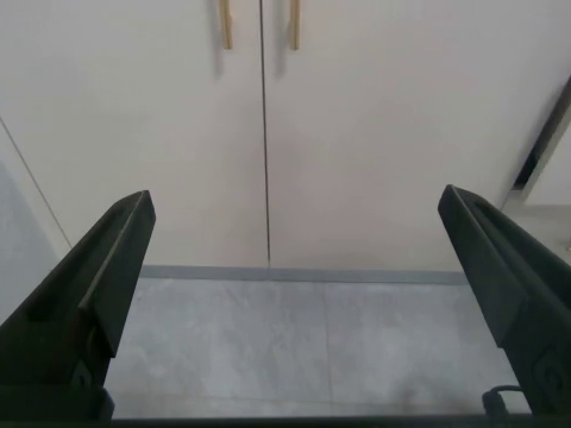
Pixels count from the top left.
[INFO] estimated depth of the point at [507, 194] (cm): 67.7
[INFO] range to the point at [154, 57] (cm): 49.9
[INFO] the point at [302, 250] distance to camera (cm): 78.6
[INFO] the point at [481, 167] depth value (cm): 63.6
[INFO] straight-line distance the point at [115, 61] to the point at [481, 167] (cm): 57.3
[INFO] lens-to-point at [255, 55] distance (cm): 49.9
